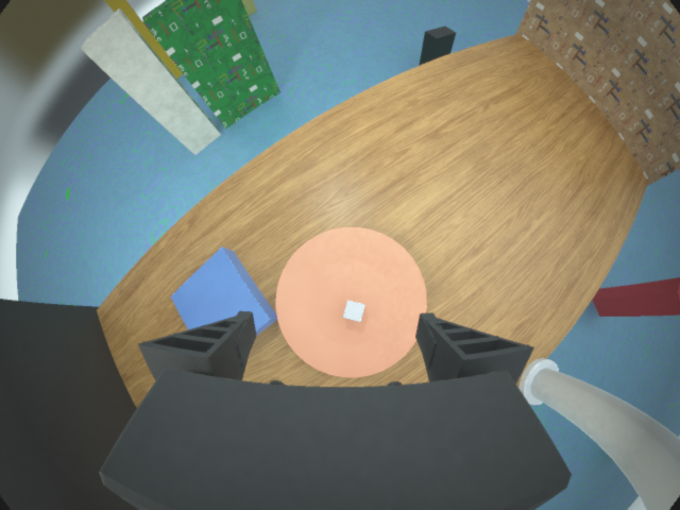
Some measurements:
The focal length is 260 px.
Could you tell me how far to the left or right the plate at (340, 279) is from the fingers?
right: 0.2 inches
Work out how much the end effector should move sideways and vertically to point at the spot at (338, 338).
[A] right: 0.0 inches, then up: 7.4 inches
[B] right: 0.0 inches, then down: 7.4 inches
B
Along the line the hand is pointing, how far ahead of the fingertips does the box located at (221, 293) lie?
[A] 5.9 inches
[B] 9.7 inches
B
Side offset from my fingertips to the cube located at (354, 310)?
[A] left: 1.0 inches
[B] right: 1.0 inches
B
